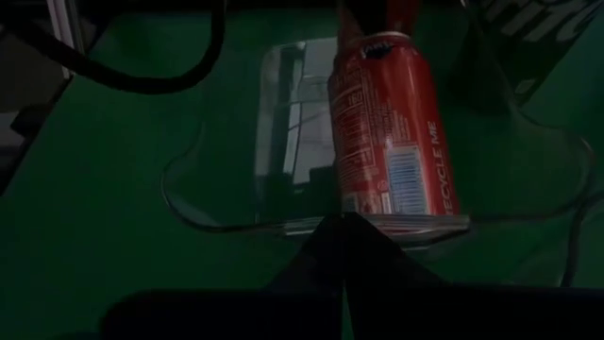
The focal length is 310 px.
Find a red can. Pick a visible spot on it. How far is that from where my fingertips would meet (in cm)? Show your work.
Where the fingertips would meet: pixel (333, 224), depth ≈ 10.9 cm
Red can: pixel (393, 165), depth ≈ 14.0 cm
Ahead = object depth - fingertip depth = 14.0 - 10.9 = 3.1 cm
Right of the fingertips ≈ 3.0 cm
Down from the fingertips ≈ -2.1 cm
Distance = √(ahead² + right² + down²) = √(3.1² + 3.0² + (-2.1)²) = 4.8 cm
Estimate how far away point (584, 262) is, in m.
0.20
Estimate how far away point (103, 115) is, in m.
0.30
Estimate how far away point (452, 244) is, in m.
0.21
